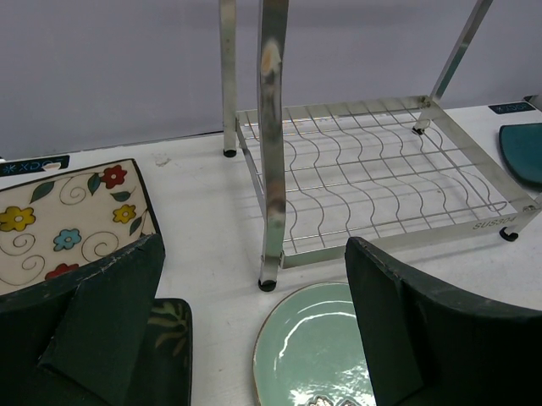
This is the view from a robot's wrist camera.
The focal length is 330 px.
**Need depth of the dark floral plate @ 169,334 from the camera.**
approximately 359 mm

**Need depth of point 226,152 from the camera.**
approximately 581 mm

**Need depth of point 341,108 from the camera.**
approximately 602 mm

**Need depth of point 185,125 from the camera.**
approximately 627 mm

